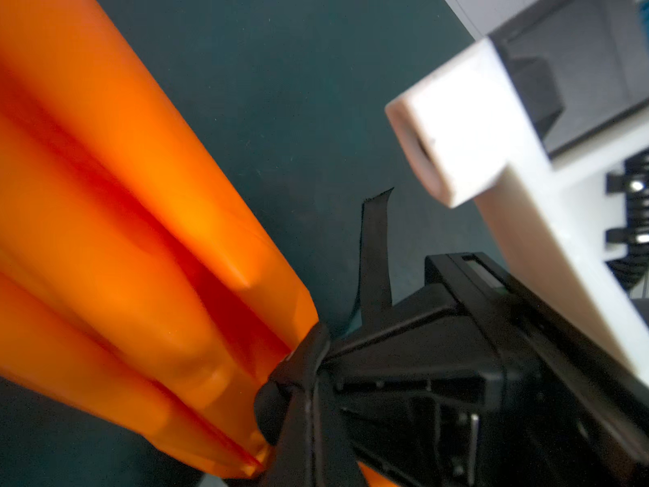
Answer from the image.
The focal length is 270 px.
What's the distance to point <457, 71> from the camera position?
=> 6.6cm
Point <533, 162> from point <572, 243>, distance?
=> 2.2cm
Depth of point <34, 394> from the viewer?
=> 12.6cm
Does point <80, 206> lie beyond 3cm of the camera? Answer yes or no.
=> yes
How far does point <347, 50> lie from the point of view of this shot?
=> 27.9cm
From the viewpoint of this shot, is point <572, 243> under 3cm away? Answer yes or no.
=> no
